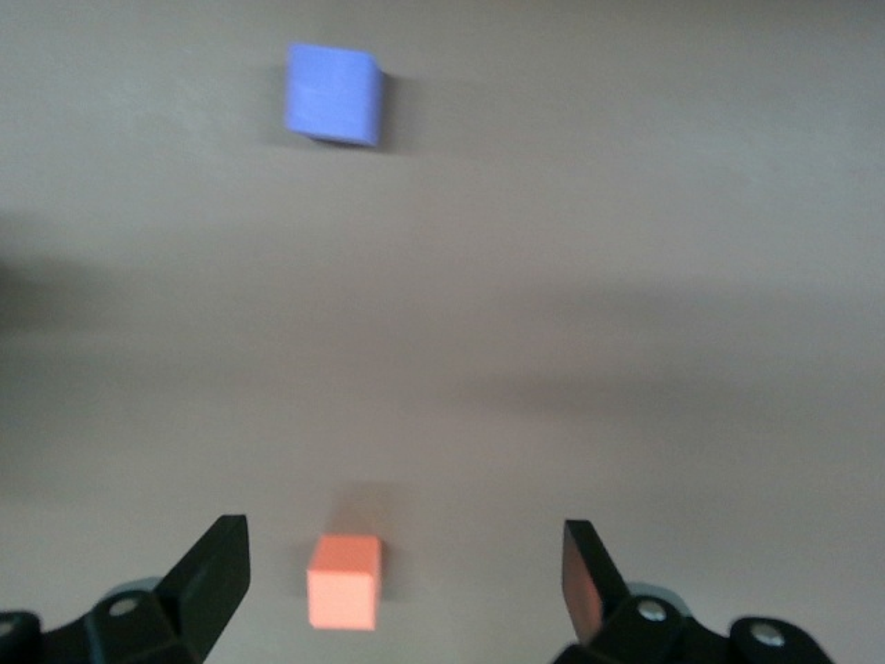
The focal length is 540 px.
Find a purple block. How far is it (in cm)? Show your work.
Location: (332, 94)
Edge pixels: (288, 92), (380, 97)
Apparent span = √((380 − 288)² + (97 − 92)²) = 92 px
True span ≈ 7.1 cm
Depth = focal length × true span ÷ apparent span = 540 × 7.1 ÷ 92 = 41.7 cm
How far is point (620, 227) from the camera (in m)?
0.477
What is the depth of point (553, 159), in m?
0.461
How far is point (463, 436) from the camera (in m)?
0.530
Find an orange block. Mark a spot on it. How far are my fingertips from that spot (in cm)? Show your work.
Where the fingertips would meet: pixel (410, 529), depth ≈ 16.4 cm
Orange block: pixel (343, 581), depth ≈ 51.0 cm
Forward = object depth − fingertip depth = 51.0 − 16.4 = 34.6 cm
Right of the fingertips ≈ -8.7 cm
Down from the fingertips ≈ 17.7 cm
Straight-line distance = √(forward² + right² + down²) = √(34.6² + (-8.7)² + 17.7²) = 39.8 cm
